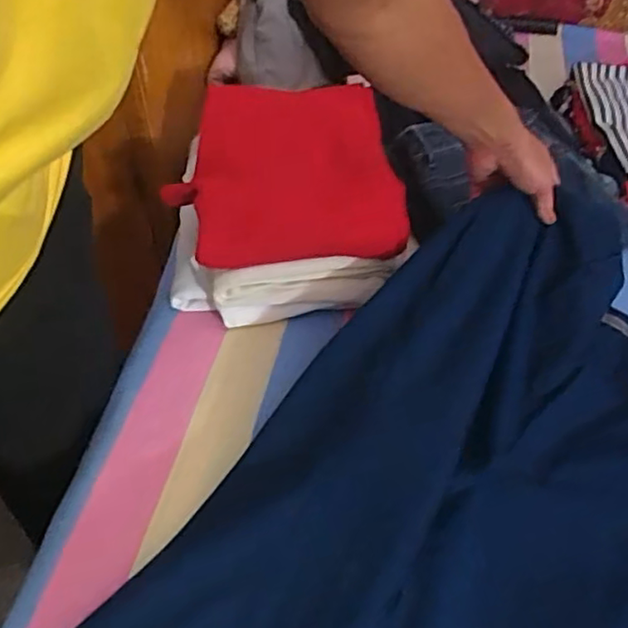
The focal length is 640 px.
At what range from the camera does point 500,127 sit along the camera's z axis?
531mm

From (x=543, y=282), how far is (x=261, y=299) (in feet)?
0.89

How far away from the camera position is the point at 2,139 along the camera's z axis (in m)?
0.25

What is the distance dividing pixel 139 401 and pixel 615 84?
778 mm

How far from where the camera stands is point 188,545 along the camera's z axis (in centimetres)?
46.4

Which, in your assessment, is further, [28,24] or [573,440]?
[573,440]

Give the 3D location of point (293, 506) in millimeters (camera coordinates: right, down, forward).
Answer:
(-15, 143, 473)

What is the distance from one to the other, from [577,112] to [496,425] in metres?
0.51

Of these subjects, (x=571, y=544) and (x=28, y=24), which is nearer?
(x=28, y=24)

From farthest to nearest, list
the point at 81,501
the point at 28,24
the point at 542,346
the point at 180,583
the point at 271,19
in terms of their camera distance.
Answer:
the point at 271,19 → the point at 542,346 → the point at 81,501 → the point at 180,583 → the point at 28,24

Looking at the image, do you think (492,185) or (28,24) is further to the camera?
(492,185)

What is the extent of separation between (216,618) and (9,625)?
148 millimetres

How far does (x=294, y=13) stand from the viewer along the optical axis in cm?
86.1

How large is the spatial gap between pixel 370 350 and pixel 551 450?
176 millimetres

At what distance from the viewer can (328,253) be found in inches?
24.23

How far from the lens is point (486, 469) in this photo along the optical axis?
1.676 ft

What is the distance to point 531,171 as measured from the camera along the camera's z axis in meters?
0.57

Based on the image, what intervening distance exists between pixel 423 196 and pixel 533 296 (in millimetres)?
186

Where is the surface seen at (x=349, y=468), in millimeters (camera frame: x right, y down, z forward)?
(28, 119, 488)

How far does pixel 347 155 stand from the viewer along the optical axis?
65.0 centimetres

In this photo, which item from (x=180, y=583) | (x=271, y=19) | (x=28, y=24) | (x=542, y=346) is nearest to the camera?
(x=28, y=24)

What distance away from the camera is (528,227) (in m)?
0.60

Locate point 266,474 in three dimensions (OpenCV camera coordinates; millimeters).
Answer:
(-36, 124, 495)
